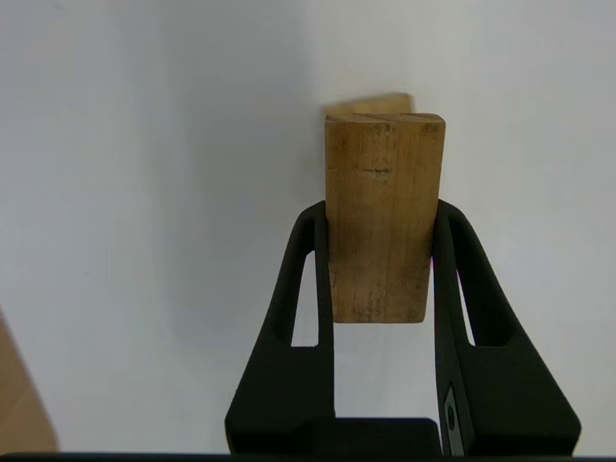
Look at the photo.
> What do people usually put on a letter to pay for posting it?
A postage stamp
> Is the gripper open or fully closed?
It is partly open, with its fingers on either side of something.
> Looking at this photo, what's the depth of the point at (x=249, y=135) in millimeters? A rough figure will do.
199
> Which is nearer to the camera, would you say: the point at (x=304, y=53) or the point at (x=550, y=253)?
point at (x=304, y=53)
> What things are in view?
Wooden blocks, a black gripper, a white surface and a brown area at the left edge
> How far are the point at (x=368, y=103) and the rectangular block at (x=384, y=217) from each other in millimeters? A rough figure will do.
95
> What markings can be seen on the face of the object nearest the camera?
It has fine lines of grain running along it and a small dark mark near the top.
